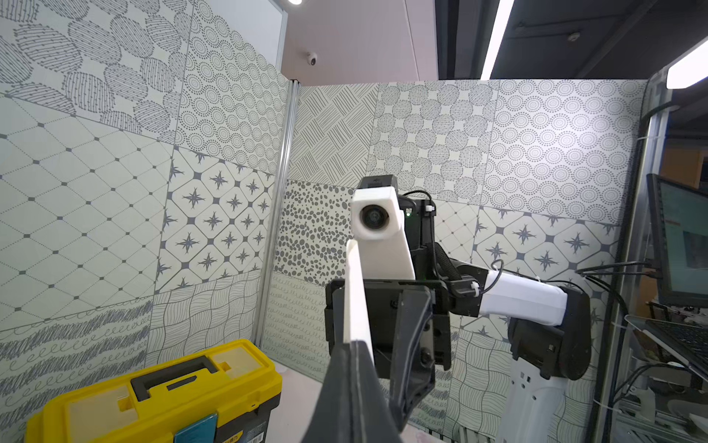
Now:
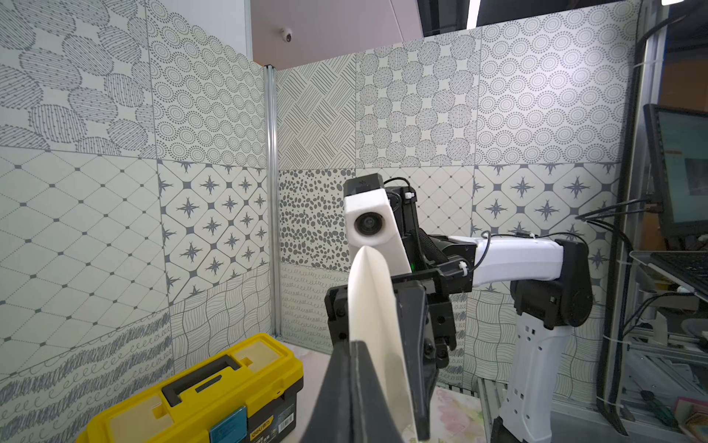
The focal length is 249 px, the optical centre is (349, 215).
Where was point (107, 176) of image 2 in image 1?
[123, 151]
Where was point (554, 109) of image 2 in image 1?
[561, 165]
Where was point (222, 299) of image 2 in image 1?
[208, 298]
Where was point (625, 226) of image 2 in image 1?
[622, 288]
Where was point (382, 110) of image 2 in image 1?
[397, 139]
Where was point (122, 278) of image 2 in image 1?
[114, 256]
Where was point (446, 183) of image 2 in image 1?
[450, 218]
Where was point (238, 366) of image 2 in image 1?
[215, 369]
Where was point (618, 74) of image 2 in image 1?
[622, 144]
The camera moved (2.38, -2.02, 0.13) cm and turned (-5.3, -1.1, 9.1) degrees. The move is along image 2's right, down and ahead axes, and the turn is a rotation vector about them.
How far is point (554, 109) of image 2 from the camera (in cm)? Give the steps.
Same point in image 1: (561, 165)
Lens distortion: small
Without the rotation = (561, 165) rotated by (5.3, 1.1, -9.1) degrees = (563, 104)
Disparity in x = 563 − 554 = 9 px, too small to triangulate
Depth by eye ≈ 62.8 cm
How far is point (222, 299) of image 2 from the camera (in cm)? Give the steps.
Same point in image 1: (208, 298)
Lens distortion: small
Without the rotation = (208, 298) rotated by (5.3, 1.1, -9.1) degrees = (231, 292)
Disparity in x = 231 − 222 = 9 px, too small to triangulate
Depth by eye ≈ 78.1 cm
